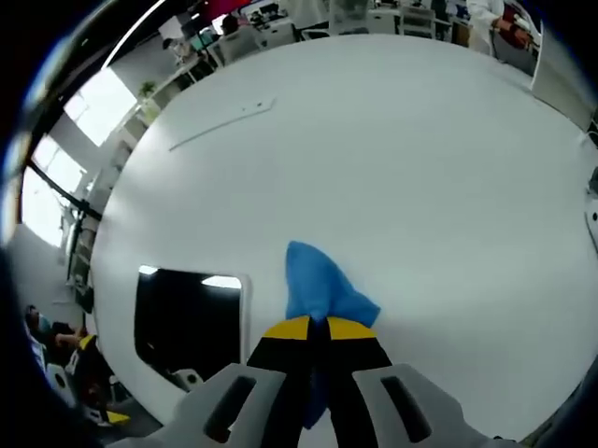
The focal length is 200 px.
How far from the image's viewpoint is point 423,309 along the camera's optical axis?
13.7cm

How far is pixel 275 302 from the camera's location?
0.172m

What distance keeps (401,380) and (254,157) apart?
28.3 cm

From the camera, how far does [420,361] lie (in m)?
0.118

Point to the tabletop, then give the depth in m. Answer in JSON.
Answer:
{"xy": [391, 139], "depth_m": 0.214}

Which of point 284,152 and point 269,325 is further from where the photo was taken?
point 284,152

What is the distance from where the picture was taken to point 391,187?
0.620 ft

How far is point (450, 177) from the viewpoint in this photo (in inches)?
6.89

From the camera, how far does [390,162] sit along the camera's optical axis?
201 mm

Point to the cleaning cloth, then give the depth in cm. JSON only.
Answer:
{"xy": [319, 280], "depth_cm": 11.9}

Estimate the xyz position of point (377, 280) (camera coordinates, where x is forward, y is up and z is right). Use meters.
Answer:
(0.158, -0.044, 0.058)

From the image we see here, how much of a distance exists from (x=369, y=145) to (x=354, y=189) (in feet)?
0.231

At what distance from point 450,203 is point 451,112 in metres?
0.188

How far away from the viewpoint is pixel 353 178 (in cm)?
20.3

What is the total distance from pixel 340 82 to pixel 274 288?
37.2 centimetres

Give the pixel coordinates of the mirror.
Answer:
(185, 322)

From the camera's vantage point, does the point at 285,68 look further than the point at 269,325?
Yes

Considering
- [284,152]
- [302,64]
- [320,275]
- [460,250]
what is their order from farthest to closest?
[302,64], [284,152], [460,250], [320,275]

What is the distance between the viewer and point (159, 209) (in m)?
0.285

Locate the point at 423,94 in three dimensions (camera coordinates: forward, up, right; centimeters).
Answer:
(24.2, 23.4, 19.9)
